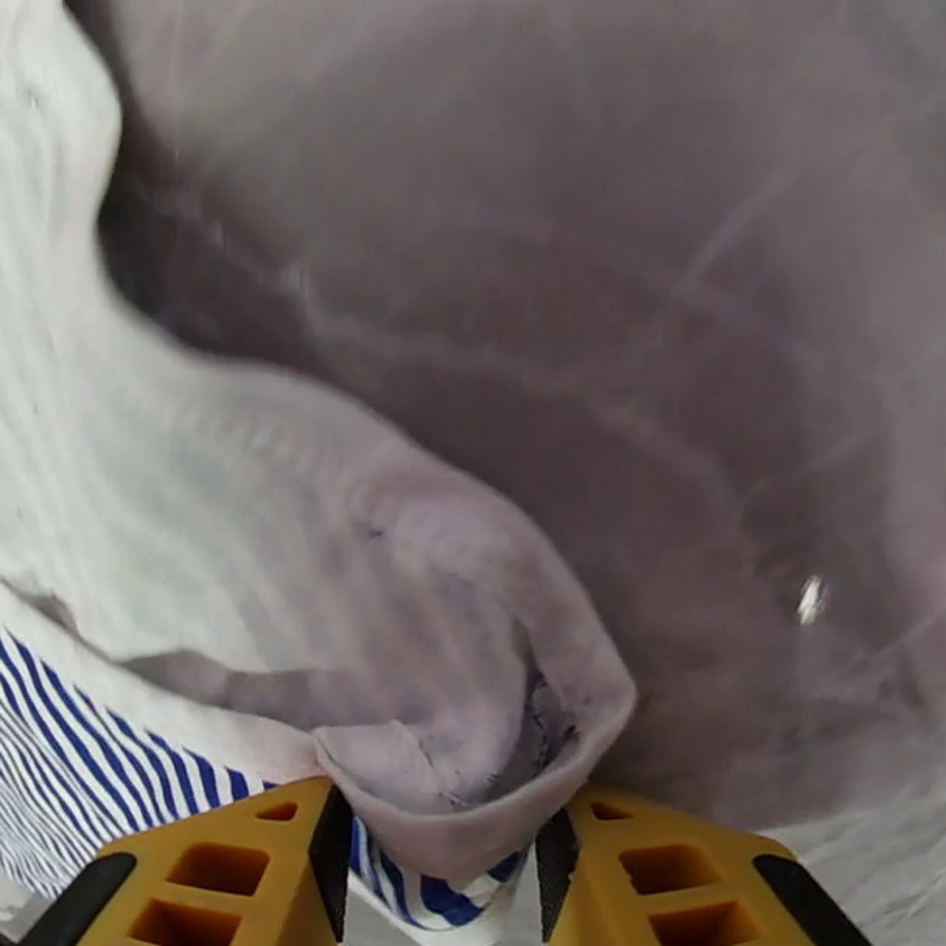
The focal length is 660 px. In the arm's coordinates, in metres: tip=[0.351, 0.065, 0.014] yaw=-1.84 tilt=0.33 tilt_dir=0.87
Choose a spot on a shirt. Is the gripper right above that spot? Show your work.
Shirt: at (469, 763)
Going straight down, the gripper lands at: (456, 802)
Gap right in the image ~ 0.003 m
Gap up in the image ~ 0.011 m
Image right, in the arm's axes = (cos(yaw), sin(yaw)) = (cos(-1.84), sin(-1.84)) = (-0.266, -0.964)
Image up, in the arm's axes = (-sin(yaw), cos(yaw)) = (0.964, -0.266)
Move = gap right * image right + gap up * image up = 0.003 * (-0.266, -0.964) + 0.011 * (0.964, -0.266) = (0.010, -0.006) m
Target = tip + move = (0.351, 0.065) + (0.010, -0.006) = (0.361, 0.059) m
Distance to move = sqrt(0.010**2 + (-0.006)**2) = 0.012 m
Lined up (within 0.02 m)? 0.012 < 0.02, so yes
